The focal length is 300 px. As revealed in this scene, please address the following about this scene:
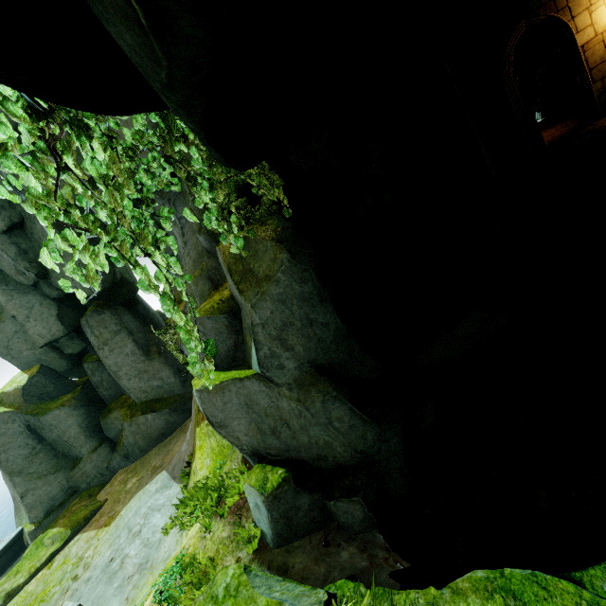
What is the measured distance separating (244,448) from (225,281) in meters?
3.36

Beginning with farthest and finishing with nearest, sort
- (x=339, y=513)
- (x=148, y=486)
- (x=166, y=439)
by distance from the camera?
(x=166, y=439)
(x=148, y=486)
(x=339, y=513)

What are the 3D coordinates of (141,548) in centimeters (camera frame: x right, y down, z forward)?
(-441, 671, 827)

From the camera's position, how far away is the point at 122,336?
14.3 m

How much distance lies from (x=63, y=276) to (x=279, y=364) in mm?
13347

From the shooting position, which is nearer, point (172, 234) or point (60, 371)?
point (172, 234)

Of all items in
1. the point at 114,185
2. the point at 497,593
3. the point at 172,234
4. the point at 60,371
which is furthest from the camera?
the point at 60,371

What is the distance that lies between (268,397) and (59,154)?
13.3 ft

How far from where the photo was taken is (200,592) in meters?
4.67

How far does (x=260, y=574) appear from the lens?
14.4ft

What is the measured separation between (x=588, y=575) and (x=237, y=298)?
5.53 meters

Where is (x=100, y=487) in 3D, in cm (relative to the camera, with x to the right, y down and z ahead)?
(-895, 815, 1341)

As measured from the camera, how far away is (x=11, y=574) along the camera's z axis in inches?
424

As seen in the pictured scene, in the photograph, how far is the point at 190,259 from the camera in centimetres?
820

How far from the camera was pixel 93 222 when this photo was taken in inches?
106

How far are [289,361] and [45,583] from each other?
465 inches

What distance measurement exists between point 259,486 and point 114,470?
13.1 metres

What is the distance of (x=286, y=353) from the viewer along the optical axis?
4.86 m

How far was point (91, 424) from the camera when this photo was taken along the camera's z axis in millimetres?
14516

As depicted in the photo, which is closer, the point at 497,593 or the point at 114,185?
the point at 114,185

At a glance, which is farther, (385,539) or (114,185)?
(385,539)

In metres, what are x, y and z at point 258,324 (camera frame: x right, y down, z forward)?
(-0.69, 0.34, 4.78)

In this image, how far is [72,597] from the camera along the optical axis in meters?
8.10
